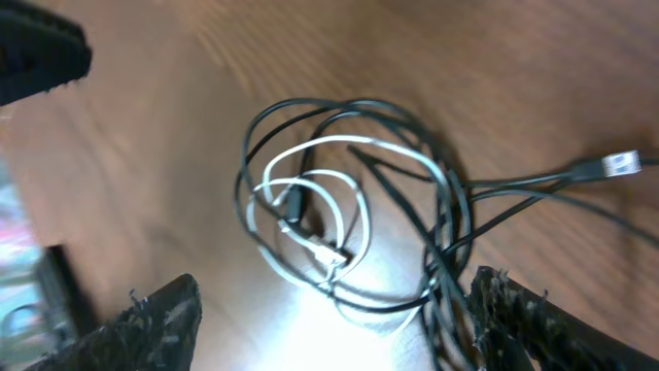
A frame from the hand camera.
deeper object, pixel (226,59) vs pixel (458,101): pixel (226,59)
deeper object, pixel (32,43) vs pixel (78,291): pixel (78,291)
deeper object, pixel (305,197) vs pixel (46,208): pixel (46,208)
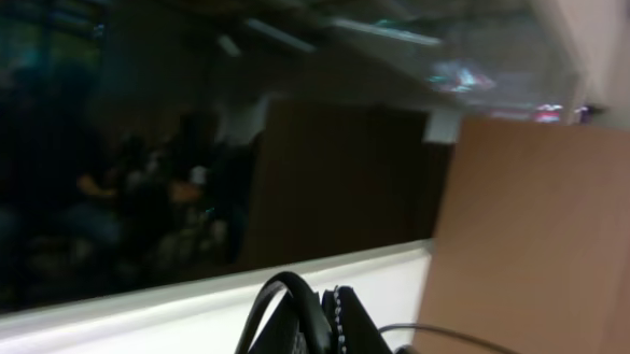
deeper object, pixel (403,173) vs pixel (239,208): pixel (403,173)
deeper object, pixel (397,340) vs pixel (551,312): pixel (397,340)
deeper object, pixel (239,236) vs pixel (545,339): pixel (545,339)
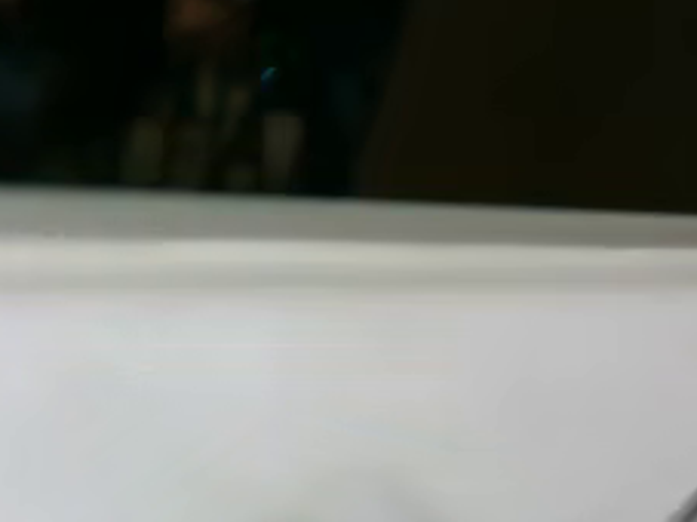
deeper object, pixel (35,492) vs pixel (400,105): pixel (400,105)
deeper object, pixel (317,115) vs pixel (658,29): pixel (658,29)
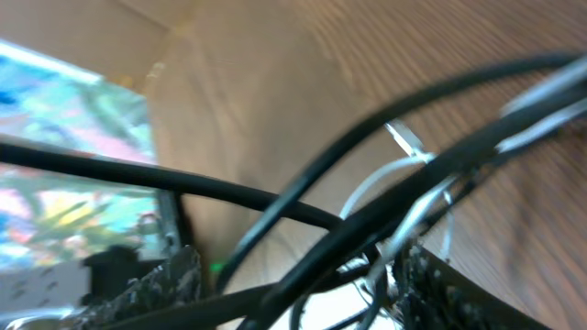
deeper object, pixel (501,28) vs pixel (148,291): pixel (501,28)
deeper object, pixel (415,128) vs pixel (537,286): pixel (415,128)
